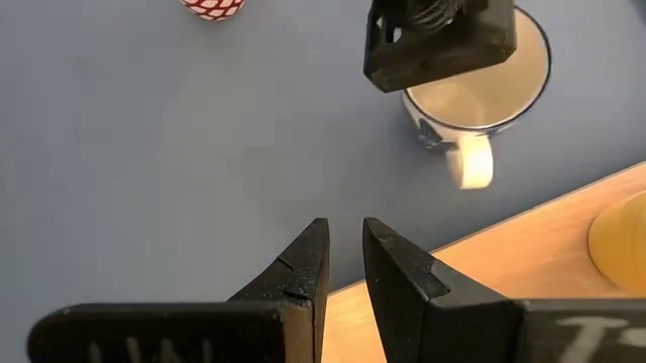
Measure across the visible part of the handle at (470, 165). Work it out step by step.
Real size ~ 3.4 cm
Endpoints: (470, 135), (470, 188)
Size in the image = 188 - 135 = 53 px
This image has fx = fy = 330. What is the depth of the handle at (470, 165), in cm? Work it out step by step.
Depth = focal length * real size / size in the image = 330 * 3.4 / 53 = 21.2 cm
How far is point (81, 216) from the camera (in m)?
0.321
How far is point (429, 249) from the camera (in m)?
0.288
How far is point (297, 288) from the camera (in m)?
0.063
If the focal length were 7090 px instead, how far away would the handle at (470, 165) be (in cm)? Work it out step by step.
Depth = focal length * real size / size in the image = 7090 * 3.4 / 53 = 454.8 cm
